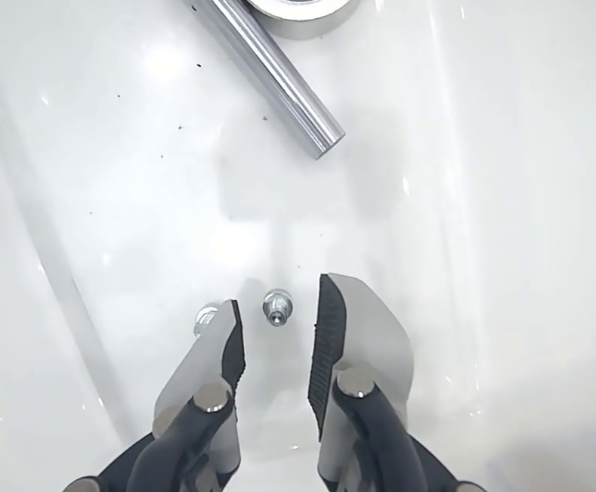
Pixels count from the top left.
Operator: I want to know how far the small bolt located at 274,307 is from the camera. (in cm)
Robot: 16 cm, roughly.
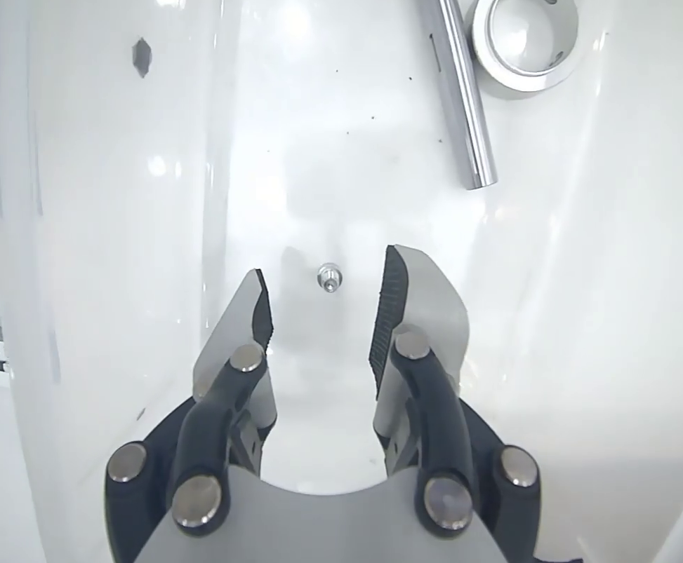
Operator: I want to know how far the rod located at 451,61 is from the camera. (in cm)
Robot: 14 cm, roughly.
